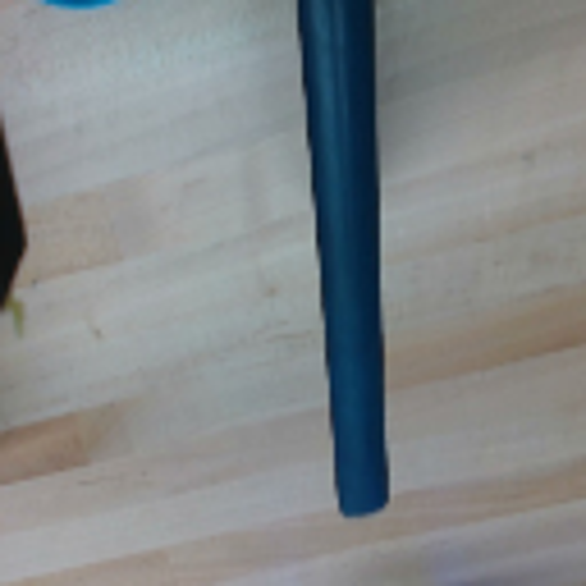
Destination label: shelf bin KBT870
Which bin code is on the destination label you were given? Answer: KBT870
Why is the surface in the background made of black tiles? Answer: It isn't; it's pale wood.
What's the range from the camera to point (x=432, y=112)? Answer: around 30.2 cm
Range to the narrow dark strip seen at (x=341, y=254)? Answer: around 16.3 cm
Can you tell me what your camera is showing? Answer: I see a long blue object with a rounded end reaching down from the top over light wood, with a dark shape at the left edge and a bit of bright blue at the top left.
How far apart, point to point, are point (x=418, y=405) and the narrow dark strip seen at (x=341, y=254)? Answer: around 23.5 cm
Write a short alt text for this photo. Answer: A long dark blue rod-like object over a pale wooden surface.
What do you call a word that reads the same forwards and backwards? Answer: A palindrome
